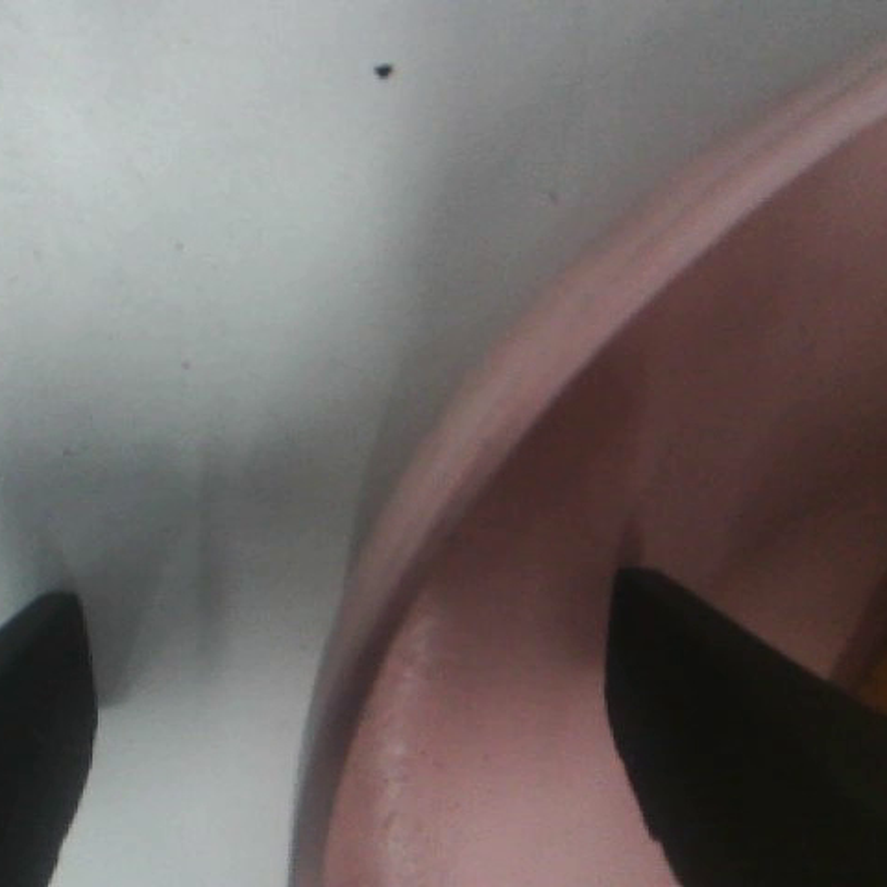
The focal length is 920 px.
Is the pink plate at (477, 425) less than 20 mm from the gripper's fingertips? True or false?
false
